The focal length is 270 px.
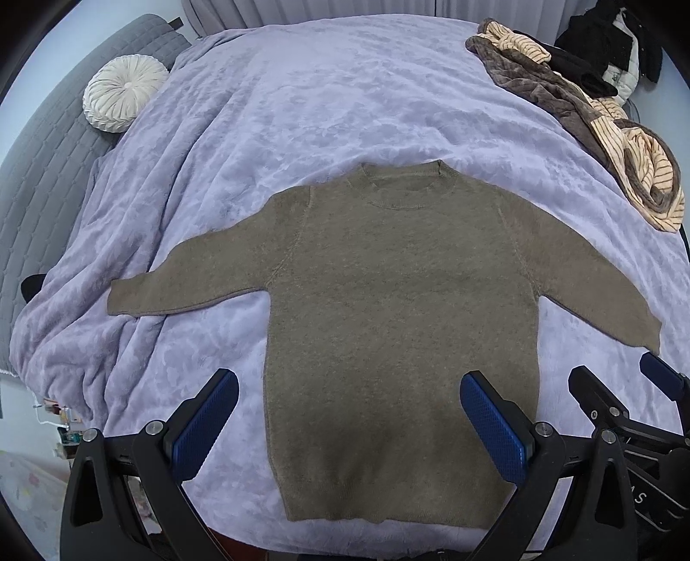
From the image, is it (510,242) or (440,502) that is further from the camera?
(510,242)

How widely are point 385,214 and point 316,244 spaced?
110 millimetres

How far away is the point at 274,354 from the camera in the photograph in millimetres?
347

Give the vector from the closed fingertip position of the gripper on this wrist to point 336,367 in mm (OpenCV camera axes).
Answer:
(-13, 59, 198)

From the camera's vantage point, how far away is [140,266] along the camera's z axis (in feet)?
1.352

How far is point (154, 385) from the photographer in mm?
362

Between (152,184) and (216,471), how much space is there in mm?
565

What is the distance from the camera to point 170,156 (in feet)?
1.479

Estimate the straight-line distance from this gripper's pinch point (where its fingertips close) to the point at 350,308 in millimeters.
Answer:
218

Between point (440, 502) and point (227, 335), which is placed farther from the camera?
point (227, 335)

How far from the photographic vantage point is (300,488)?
0.281 m

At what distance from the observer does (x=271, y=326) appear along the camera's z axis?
0.357 m

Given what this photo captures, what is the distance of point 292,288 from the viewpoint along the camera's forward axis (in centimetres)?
36.6

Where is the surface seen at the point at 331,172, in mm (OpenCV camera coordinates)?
(-25, -197, 406)

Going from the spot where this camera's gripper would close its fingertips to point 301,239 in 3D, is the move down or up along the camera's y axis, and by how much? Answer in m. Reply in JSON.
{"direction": "up", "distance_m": 0.113}

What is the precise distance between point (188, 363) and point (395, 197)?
40.9 centimetres

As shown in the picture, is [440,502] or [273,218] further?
[273,218]

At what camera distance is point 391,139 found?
1.346ft

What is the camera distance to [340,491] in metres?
0.274

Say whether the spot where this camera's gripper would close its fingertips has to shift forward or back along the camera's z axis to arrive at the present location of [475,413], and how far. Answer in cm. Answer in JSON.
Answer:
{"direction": "back", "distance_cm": 3.9}

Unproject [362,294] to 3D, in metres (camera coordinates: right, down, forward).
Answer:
(0.019, 0.002, 0.350)

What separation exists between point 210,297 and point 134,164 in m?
0.444

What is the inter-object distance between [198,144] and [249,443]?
2.049 ft

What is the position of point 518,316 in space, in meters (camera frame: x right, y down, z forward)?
(0.236, 0.033, 0.312)

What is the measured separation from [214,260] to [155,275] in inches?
5.53
